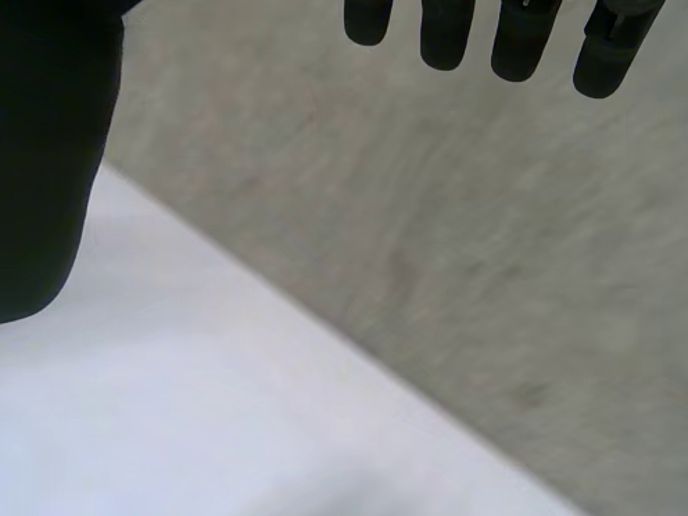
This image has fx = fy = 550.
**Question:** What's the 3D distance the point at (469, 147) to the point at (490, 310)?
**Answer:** 6.6 inches.

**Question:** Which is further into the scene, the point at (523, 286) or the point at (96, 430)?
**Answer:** The point at (523, 286).

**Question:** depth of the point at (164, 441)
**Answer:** 13.9 inches.

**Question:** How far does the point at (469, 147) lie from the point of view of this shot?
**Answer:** 22.3 inches.

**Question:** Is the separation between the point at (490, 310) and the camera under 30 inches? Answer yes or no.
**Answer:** Yes.

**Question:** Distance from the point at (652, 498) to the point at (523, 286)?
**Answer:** 8.7 inches.

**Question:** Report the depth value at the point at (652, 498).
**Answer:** 19.2 inches.

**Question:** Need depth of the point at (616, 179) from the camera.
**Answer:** 19.6 inches.

